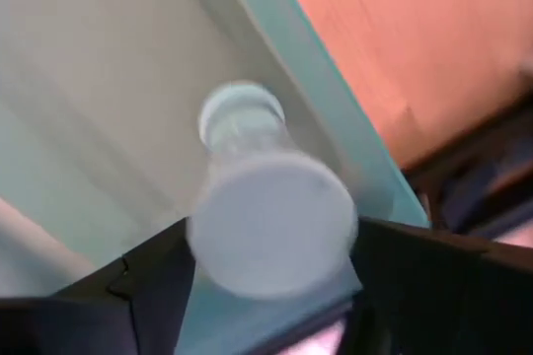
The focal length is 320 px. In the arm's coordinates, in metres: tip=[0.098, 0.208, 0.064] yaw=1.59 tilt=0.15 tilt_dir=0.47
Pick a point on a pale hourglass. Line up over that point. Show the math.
Pale hourglass: at (266, 217)
Where the gripper would land: (276, 230)
Error right in the picture ≈ -0.006 m
Error up in the picture ≈ 0.019 m
Picture right, in the arm's axes = (cos(yaw), sin(yaw)) = (cos(1.59), sin(1.59)) = (-0.019, 1.000)
Picture up, in the arm's axes = (-sin(yaw), cos(yaw)) = (-1.000, -0.019)
Move = error right · picture right + error up · picture up = -0.006 · (-0.019, 1.000) + 0.019 · (-1.000, -0.019) = (-0.019, -0.006) m
New position = tip + move = (0.098, 0.208) + (-0.019, -0.006) = (0.079, 0.202) m
Distance to move = √((-0.019)² + (-0.006)²) = 0.01992 m
Already lined up (within 0.02 m)? 0.01992 < 0.02, so yes
